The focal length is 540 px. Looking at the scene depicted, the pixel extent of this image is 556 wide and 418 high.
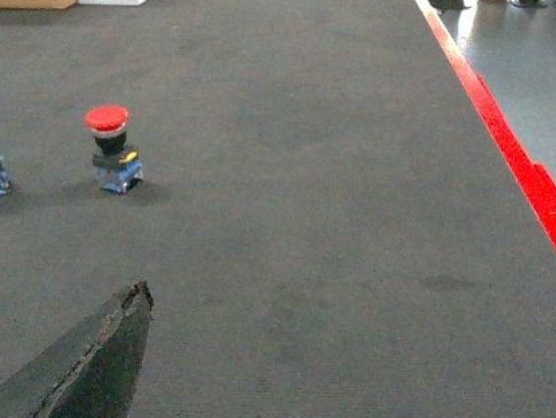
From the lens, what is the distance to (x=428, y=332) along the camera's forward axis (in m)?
0.375

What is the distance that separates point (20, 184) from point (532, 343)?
0.486 m

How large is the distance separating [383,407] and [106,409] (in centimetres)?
27.5

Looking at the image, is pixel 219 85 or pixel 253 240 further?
pixel 219 85

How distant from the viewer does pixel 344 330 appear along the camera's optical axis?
379 millimetres

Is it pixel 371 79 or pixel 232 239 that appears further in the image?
pixel 371 79

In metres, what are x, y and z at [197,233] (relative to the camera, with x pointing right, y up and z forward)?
(-0.070, -0.021, 0.478)

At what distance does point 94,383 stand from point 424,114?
2.155 feet

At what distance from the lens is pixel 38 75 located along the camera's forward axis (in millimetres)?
825

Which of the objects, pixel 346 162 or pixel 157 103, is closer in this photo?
pixel 346 162

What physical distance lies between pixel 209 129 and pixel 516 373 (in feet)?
1.451

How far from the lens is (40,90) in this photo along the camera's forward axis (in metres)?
0.777

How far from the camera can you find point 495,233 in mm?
467

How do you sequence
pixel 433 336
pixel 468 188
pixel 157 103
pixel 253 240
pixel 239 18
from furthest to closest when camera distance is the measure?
1. pixel 239 18
2. pixel 157 103
3. pixel 468 188
4. pixel 253 240
5. pixel 433 336

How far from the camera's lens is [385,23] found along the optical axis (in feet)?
3.356

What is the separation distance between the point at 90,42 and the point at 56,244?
608mm

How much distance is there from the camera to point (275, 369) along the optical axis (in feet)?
1.169

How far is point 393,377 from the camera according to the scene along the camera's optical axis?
1.135 feet

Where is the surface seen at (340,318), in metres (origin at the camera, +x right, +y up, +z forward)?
(0.046, -0.078, 0.389)

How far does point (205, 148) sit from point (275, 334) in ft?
0.960

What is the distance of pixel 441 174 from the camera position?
1.821 ft

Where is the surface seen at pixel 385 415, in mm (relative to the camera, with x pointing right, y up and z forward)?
(64, -124, 325)

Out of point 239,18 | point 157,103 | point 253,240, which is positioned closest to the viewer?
point 253,240
